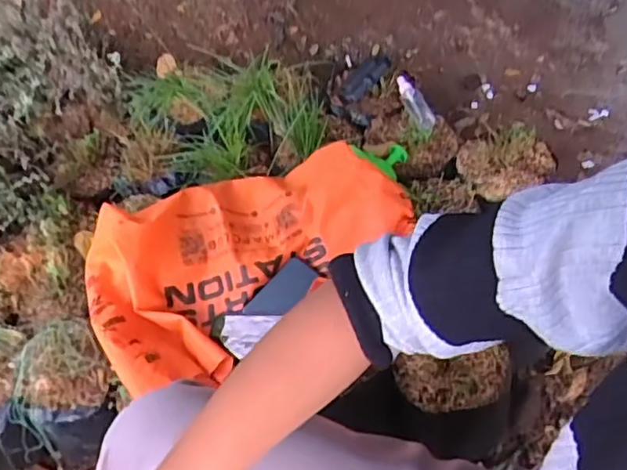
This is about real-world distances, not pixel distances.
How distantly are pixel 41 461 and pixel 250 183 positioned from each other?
50.7 centimetres

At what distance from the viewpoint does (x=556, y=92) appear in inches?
48.11

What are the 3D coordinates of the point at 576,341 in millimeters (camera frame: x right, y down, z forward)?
(135, 55, 309)

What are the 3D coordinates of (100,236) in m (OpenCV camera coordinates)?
(-0.279, 0.002, 0.809)

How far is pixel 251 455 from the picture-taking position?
36.1 cm

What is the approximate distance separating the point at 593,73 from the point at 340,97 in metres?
0.571

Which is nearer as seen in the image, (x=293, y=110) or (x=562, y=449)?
(x=562, y=449)

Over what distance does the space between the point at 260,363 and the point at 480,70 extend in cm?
106.4

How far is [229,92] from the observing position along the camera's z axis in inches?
41.76

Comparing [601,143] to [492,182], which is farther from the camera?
[601,143]

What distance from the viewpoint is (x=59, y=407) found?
2.607 ft

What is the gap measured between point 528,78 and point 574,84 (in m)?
0.092

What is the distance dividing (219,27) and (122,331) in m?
0.809

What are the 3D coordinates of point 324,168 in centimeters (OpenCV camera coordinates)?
(1.5, -9.1, 83.8)

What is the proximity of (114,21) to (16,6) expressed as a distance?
0.774 ft

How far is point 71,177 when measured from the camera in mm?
1072

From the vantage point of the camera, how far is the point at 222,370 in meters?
0.736

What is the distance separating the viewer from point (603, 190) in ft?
0.919

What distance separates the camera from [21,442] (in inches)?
32.93

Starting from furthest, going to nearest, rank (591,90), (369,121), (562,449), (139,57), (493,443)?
(139,57) → (591,90) → (369,121) → (493,443) → (562,449)

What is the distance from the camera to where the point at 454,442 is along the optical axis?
801 mm

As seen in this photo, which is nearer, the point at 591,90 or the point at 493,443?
the point at 493,443

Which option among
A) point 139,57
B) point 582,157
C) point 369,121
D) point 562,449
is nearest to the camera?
point 562,449
